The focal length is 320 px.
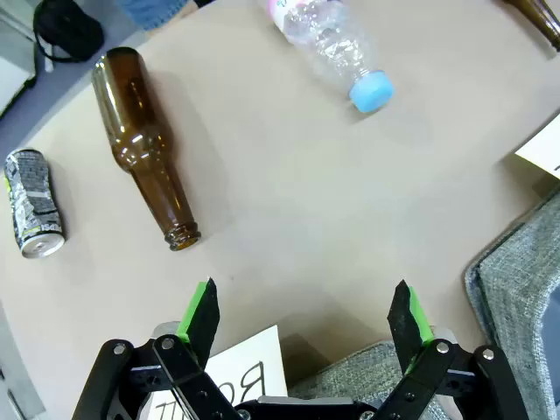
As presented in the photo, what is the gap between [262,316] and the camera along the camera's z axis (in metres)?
0.241

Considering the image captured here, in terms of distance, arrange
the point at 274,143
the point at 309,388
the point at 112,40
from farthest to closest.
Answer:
the point at 112,40 → the point at 274,143 → the point at 309,388

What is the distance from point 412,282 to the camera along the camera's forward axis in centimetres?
22.5

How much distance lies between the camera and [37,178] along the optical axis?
10.29 inches

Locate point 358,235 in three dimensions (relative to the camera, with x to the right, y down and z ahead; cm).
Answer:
(5.9, 1.6, 23.5)

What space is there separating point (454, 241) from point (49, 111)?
1.803 m

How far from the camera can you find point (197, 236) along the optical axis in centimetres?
23.0

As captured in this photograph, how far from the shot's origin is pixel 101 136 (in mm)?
281

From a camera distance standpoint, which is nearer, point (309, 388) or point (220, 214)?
point (309, 388)

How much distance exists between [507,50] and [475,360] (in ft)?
0.979

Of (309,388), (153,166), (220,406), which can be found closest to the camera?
(220,406)

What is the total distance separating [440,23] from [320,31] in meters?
0.133

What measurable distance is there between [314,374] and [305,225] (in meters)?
0.114

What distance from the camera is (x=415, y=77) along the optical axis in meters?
0.237

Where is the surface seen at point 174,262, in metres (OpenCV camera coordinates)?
(-0.089, 0.041, 0.256)

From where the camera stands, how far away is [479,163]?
0.223 m

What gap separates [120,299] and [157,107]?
0.183 m

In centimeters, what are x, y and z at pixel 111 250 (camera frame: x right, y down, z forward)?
(-15.7, 3.4, 26.7)

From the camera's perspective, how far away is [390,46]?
0.243 meters

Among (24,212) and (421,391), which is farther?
(24,212)

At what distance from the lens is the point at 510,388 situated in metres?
0.066

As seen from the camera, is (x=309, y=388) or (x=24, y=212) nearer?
(x=309, y=388)

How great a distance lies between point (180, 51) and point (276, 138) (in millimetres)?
140
